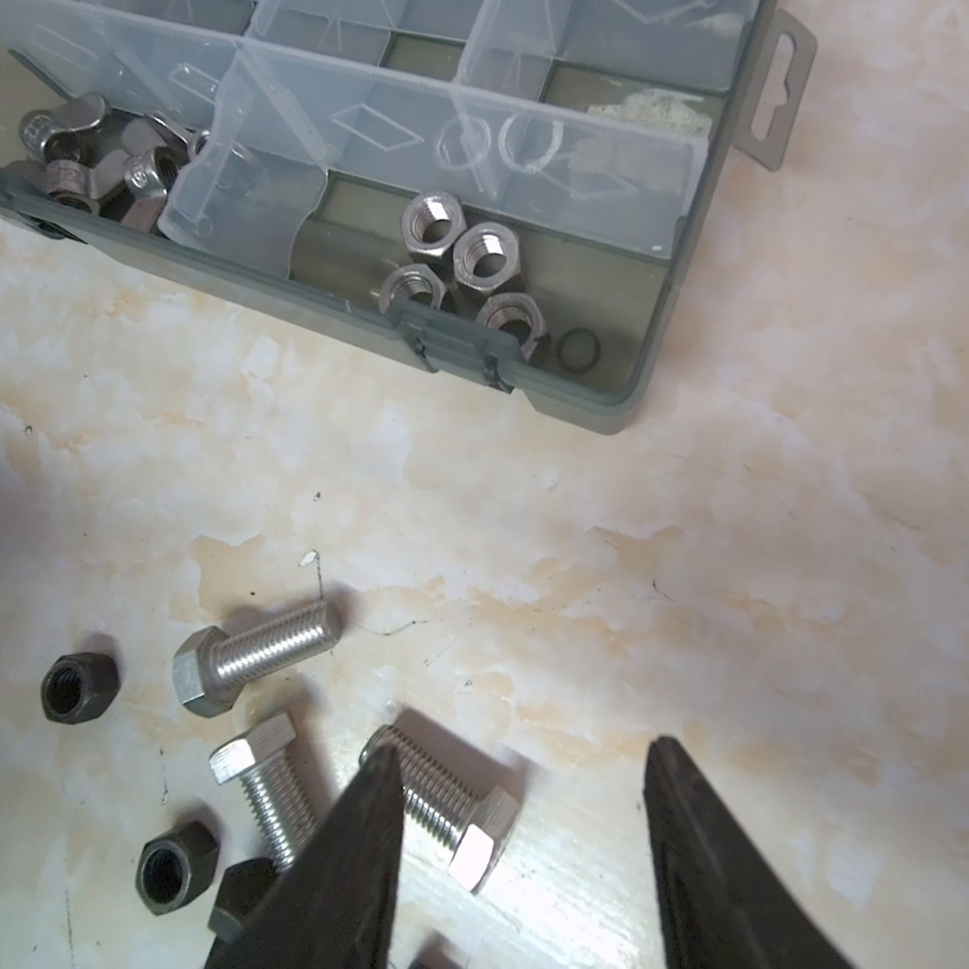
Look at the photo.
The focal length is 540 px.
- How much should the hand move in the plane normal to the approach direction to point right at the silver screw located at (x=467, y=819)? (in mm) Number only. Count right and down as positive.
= [-15, 69]
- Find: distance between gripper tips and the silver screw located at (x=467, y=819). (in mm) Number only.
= 79
